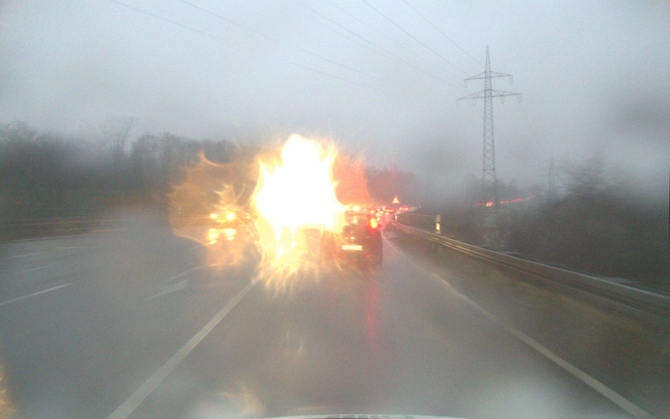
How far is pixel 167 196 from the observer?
37287 mm

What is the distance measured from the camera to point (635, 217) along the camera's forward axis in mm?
13656

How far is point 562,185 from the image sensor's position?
19.2m

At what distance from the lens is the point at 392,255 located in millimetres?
13641

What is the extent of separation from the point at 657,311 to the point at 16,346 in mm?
6714

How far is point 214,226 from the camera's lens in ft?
125

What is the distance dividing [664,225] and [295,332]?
969cm

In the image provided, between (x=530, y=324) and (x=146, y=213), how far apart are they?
30614mm

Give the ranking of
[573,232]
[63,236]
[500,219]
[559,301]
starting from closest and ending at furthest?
[559,301]
[573,232]
[500,219]
[63,236]

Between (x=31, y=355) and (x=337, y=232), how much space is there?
8.57m

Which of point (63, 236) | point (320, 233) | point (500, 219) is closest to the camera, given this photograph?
point (320, 233)

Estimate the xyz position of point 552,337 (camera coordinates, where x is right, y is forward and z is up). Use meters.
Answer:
(2.55, 6.78, -1.51)

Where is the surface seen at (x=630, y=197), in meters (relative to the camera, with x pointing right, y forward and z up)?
(7.22, 14.06, 0.21)

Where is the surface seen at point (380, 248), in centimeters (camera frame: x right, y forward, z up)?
(97, 1368, -98)

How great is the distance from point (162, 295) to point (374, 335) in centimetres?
435

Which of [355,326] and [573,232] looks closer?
[355,326]

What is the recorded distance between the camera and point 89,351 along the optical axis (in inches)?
231

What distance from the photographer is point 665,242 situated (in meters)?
12.5

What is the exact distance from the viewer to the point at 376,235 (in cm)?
1374

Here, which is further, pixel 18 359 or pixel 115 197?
pixel 115 197

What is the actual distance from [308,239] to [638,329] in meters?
8.18

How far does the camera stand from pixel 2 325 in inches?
281
